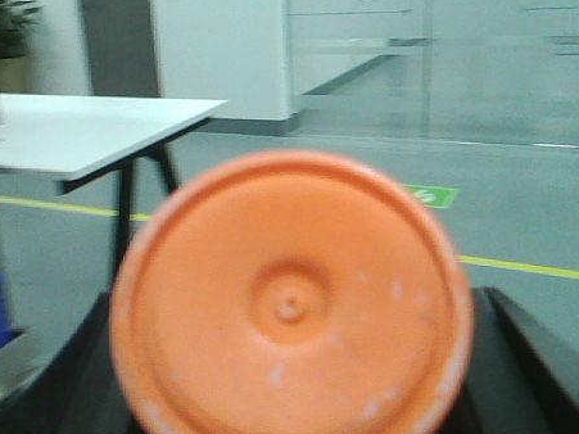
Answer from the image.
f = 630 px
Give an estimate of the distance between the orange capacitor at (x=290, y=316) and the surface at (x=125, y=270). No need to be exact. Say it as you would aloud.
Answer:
One inch
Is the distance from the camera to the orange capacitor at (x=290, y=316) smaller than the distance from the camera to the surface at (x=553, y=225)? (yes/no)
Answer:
Yes
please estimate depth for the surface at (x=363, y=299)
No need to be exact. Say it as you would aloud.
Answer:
Three inches
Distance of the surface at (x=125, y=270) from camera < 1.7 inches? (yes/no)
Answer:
No
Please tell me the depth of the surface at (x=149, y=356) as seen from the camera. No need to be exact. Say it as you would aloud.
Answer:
Three inches
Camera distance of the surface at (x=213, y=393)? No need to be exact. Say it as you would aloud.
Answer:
Three inches
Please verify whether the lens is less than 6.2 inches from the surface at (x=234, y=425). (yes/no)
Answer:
Yes
